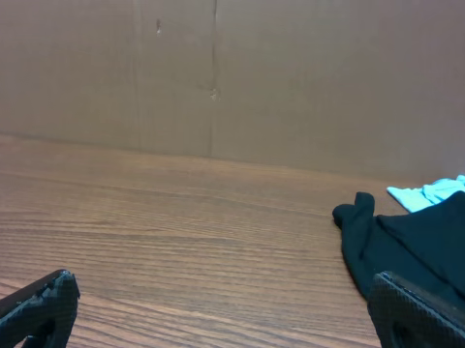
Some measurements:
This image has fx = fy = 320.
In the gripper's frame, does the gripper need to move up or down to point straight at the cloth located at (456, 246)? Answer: down
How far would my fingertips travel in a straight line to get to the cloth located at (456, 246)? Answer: 0.43 meters
